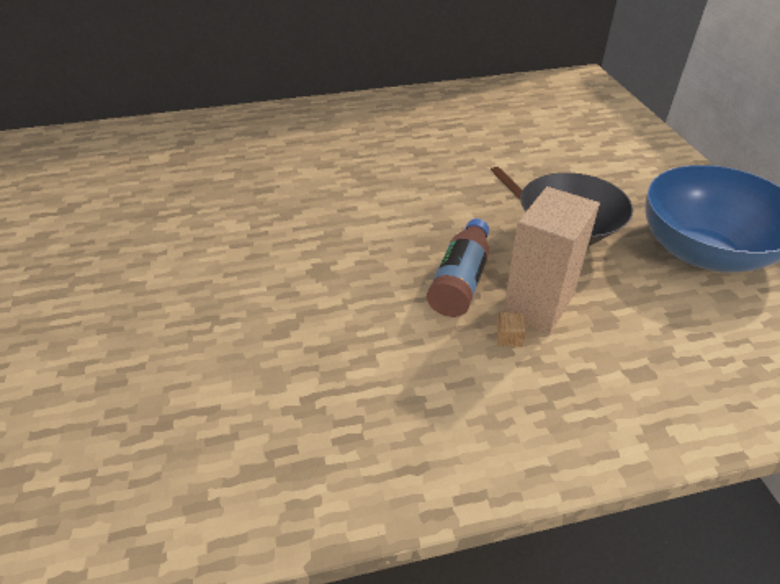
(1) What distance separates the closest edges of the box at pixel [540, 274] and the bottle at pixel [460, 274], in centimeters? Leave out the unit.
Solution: 4
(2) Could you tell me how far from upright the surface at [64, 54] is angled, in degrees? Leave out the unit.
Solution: 0
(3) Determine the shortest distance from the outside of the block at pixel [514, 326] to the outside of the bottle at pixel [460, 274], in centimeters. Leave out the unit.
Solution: 3
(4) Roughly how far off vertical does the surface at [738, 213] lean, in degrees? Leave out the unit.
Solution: 47
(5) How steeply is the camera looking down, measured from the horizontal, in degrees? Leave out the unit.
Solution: 44
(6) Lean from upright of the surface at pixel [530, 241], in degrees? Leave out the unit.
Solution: 0
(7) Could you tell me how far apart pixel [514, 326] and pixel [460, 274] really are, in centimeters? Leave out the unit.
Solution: 8
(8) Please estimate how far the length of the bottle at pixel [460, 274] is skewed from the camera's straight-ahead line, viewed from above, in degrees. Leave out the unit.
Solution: 23
